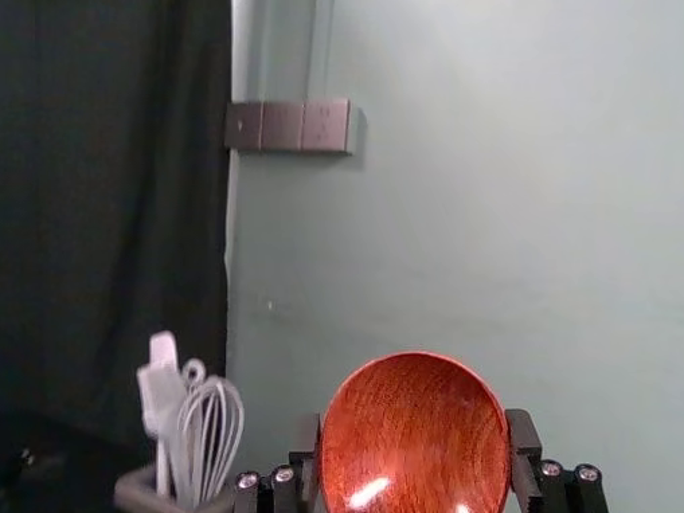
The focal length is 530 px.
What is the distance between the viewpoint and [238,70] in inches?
39.81

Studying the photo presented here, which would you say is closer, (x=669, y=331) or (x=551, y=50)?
(x=669, y=331)

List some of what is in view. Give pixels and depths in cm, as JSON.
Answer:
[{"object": "socket panel", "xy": [288, 126], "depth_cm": 93.2}]

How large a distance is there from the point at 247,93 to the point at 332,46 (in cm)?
19.1

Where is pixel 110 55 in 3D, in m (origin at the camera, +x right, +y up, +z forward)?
(-0.377, 0.329, 0.873)

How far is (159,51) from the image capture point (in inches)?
36.43

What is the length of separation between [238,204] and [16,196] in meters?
0.37

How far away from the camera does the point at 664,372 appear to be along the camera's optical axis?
70.5 centimetres

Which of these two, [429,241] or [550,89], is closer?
[550,89]

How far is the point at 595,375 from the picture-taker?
74.9 cm

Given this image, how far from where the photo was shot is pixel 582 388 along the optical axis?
75.9 cm

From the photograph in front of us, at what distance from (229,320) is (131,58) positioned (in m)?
0.51

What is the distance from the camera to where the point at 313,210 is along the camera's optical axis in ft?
3.16

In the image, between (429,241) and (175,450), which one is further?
(429,241)

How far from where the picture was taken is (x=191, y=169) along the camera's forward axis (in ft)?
3.24

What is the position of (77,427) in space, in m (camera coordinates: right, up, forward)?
(-0.406, -0.263, 0.845)

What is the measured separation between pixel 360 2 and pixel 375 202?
348mm

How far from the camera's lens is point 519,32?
773 mm
